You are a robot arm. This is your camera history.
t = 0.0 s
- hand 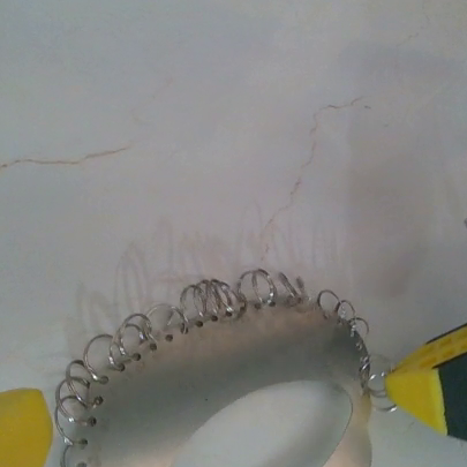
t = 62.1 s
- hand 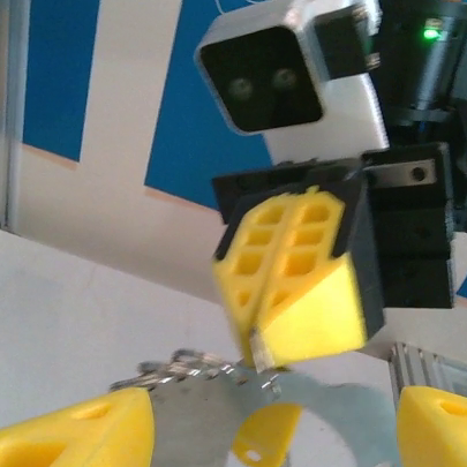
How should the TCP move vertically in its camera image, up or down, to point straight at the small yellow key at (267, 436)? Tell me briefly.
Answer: Nudge it down.
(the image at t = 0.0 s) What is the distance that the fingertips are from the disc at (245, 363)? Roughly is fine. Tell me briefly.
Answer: 17 cm from the fingertips.
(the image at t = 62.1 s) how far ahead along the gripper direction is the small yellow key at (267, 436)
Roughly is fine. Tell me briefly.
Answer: 3 cm ahead.
